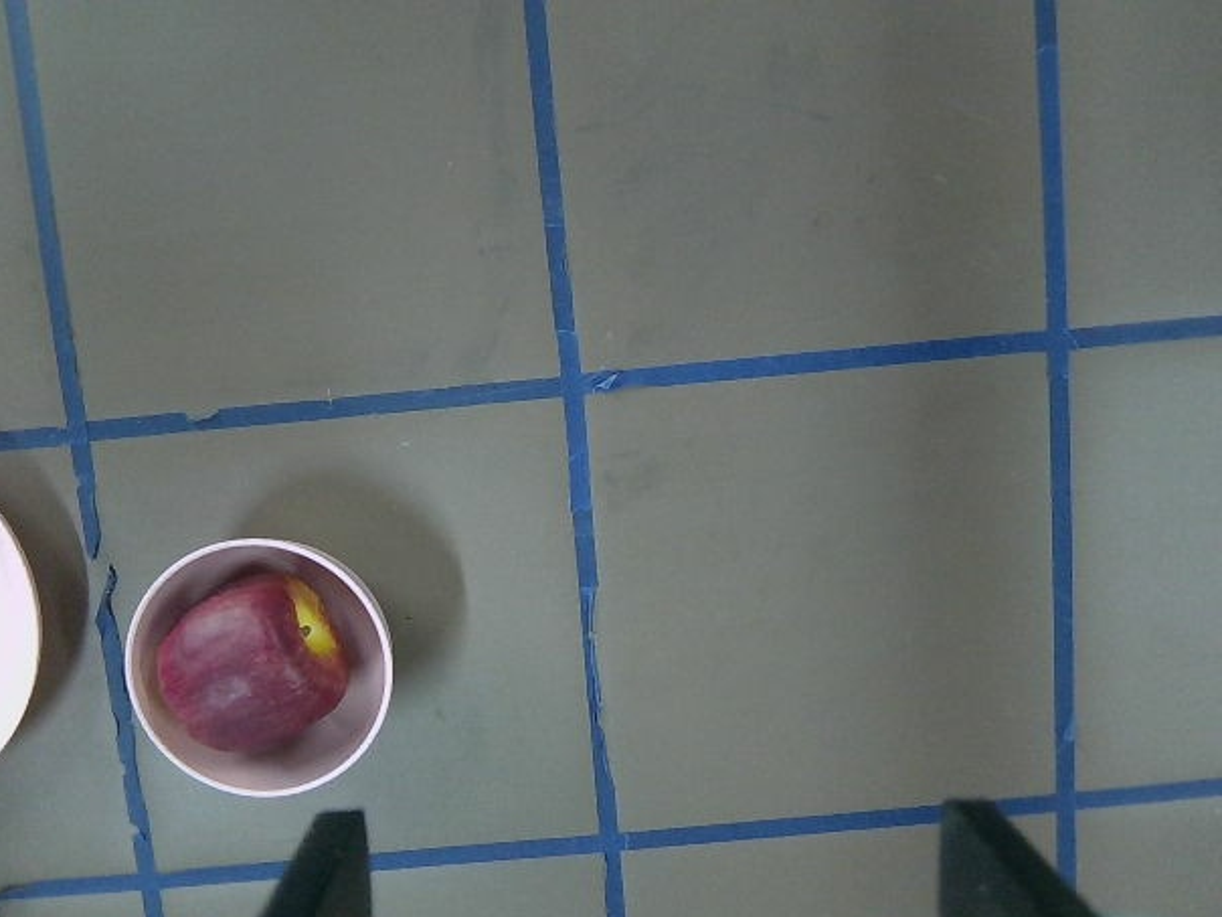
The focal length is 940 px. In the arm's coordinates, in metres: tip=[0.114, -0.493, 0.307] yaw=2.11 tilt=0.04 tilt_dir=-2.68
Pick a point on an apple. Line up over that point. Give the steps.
Apple: pixel (253, 664)
Going straight down, the gripper lands at: (607, 566)
Offset right in the image ≈ -0.155 m
Offset up in the image ≈ -0.031 m
Image right, in the arm's axes = (cos(yaw), sin(yaw)) = (cos(2.11), sin(2.11)) = (-0.513, 0.858)
Image up, in the arm's axes = (-sin(yaw), cos(yaw)) = (-0.858, -0.513)
Move = offset right * image right + offset up * image up = -0.155 * (-0.513, 0.858) + (-0.031) * (-0.858, -0.513) = (0.106, -0.117) m
Goal = tip + move = (0.114, -0.493) + (0.106, -0.117) = (0.220, -0.610) m
Length of the move = sqrt(0.106^2 + (-0.117)^2) = 0.158 m
Lined up before the move (within 0.02 m)? 0.158 >= 0.02, so no
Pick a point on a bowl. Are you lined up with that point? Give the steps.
Bowl: pixel (375, 713)
Going straight down, the gripper lands at: (607, 566)
Offset right in the image ≈ -0.110 m
Offset up in the image ≈ -0.063 m
Image right, in the arm's axes = (cos(yaw), sin(yaw)) = (cos(2.11), sin(2.11)) = (-0.513, 0.858)
Image up, in the arm's axes = (-sin(yaw), cos(yaw)) = (-0.858, -0.513)
Move = offset right * image right + offset up * image up = -0.110 * (-0.513, 0.858) + (-0.063) * (-0.858, -0.513) = (0.110, -0.062) m
Goal = tip + move = (0.114, -0.493) + (0.110, -0.062) = (0.224, -0.555) m
Length of the move = sqrt(0.110^2 + (-0.062)^2) = 0.126 m
Lined up (within 0.02 m)? 0.126 >= 0.02, so no
